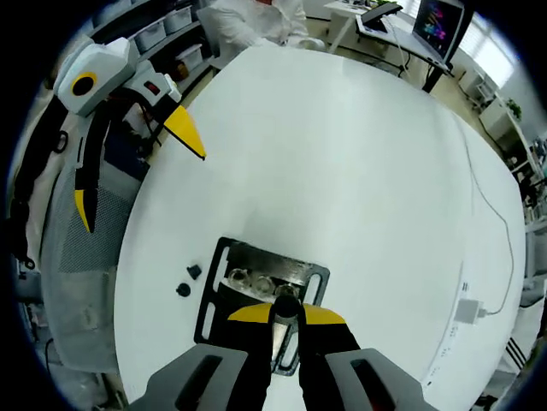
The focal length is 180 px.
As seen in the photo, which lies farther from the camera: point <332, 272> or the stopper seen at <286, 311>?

Point <332, 272>.

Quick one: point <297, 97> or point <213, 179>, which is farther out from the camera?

The farther one is point <297, 97>.

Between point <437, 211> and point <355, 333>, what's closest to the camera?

Pretty sure it's point <355, 333>.

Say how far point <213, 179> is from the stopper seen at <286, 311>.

19.1 centimeters or so.

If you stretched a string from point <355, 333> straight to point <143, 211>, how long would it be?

Around 34.8 centimeters.

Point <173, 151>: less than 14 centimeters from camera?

no

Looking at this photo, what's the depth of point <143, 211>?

Estimated at 22.2 centimeters.

